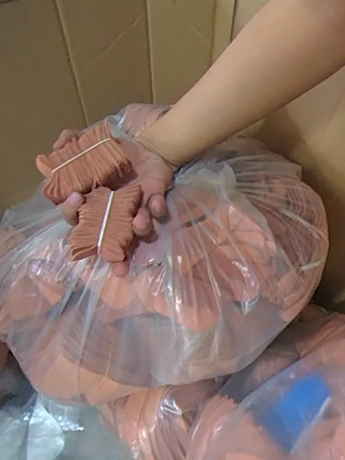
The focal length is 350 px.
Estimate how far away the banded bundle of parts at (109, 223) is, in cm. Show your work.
Edge pixels: (105, 187), (105, 260)
Actual size ≈ 6.9 cm
Apparent size = 260 - 187 = 73 px
Depth = focal length × actual size / apparent size = 350 × 6.9 / 73 = 33.1 cm
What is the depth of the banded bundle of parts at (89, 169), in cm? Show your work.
Edge pixels: (43, 192), (123, 150)
Actual size ≈ 9.0 cm
Apparent size = √((123 - 43)² + (192 - 150)²) = 90 px
Depth = focal length × actual size / apparent size = 350 × 9.0 / 90 = 35.0 cm
